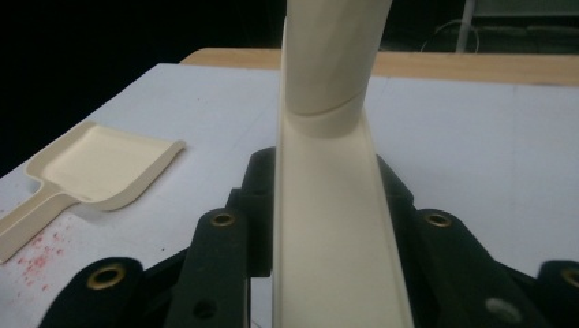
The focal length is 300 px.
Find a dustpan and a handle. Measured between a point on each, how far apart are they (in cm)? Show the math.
Dustpan: pixel (94, 168), depth ≈ 33.0 cm
Handle: pixel (25, 222), depth ≈ 26.4 cm
Difference across the image ≈ 5.1 cm
Depth difference = 33.0 − 26.4 = 6.6 cm
Total distance = √(difference across the image² + depth difference²) = √(5.1² + 6.6²) = 8.3 cm
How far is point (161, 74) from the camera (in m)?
0.481
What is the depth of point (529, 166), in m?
0.218
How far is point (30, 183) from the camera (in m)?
0.338
